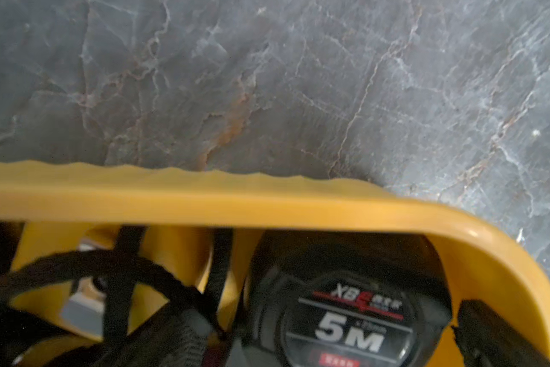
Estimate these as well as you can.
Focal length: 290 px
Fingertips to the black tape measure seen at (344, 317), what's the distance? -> approx. 18mm
